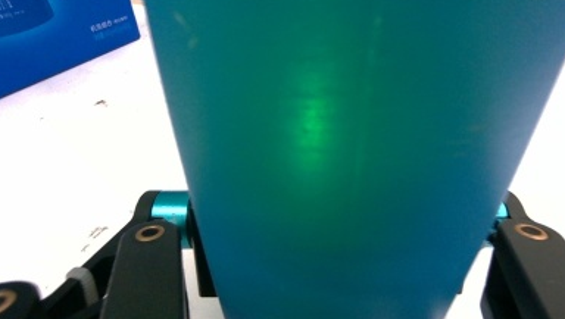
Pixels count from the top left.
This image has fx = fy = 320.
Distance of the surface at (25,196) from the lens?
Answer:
0.188 m.
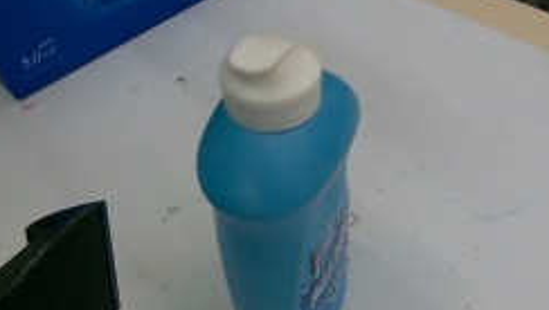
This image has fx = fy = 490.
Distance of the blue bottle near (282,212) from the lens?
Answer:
0.168 m.
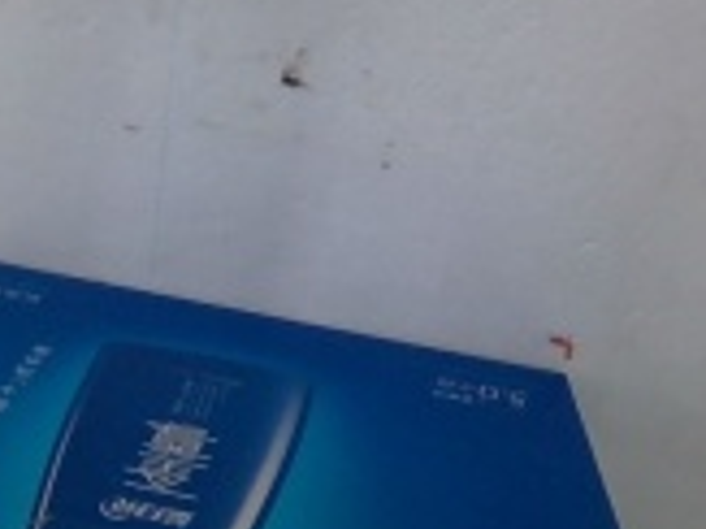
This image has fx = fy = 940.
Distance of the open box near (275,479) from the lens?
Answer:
0.247 m.
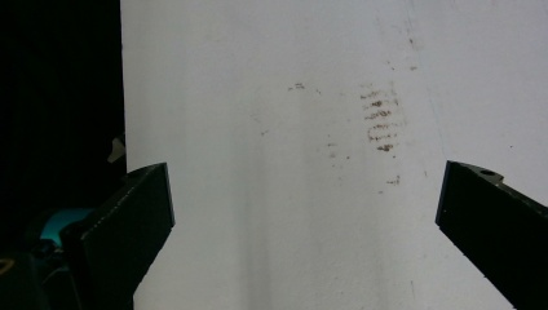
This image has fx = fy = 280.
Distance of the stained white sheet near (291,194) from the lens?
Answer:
0.256 m.
